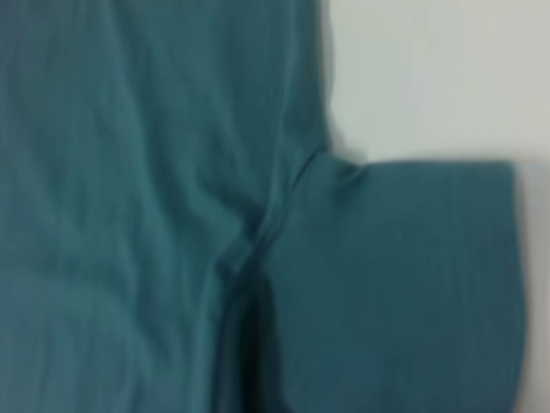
I need to know if the extended sleeve at (405,293) is closer than 150mm to the camera.
No
nearer the camera? the surface at (403,36) or the surface at (538,86)
The surface at (538,86)
how much deeper in the frame is the surface at (135,108) than the surface at (366,97)
[mm]
78mm
Looking at this photo, would you say the surface at (294,287) is nearer to the camera than the surface at (544,392)?
No
